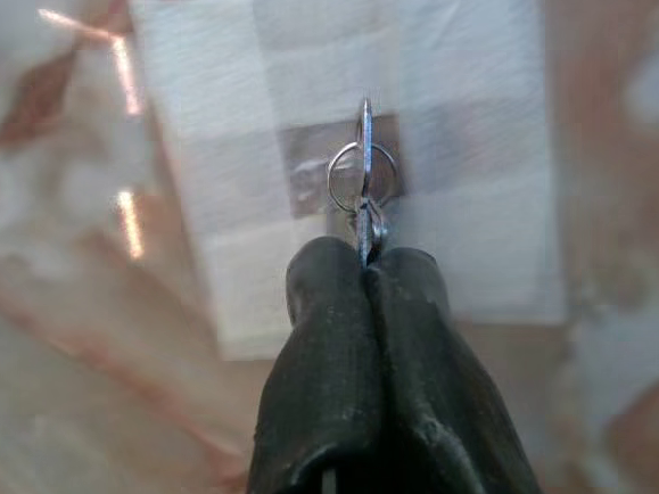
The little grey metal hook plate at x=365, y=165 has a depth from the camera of 11.5 cm.
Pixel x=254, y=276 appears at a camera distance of 13.9 cm.
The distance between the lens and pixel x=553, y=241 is 11.5 cm.
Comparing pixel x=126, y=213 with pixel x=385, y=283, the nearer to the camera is pixel x=385, y=283.
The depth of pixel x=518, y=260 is 11.8 cm.
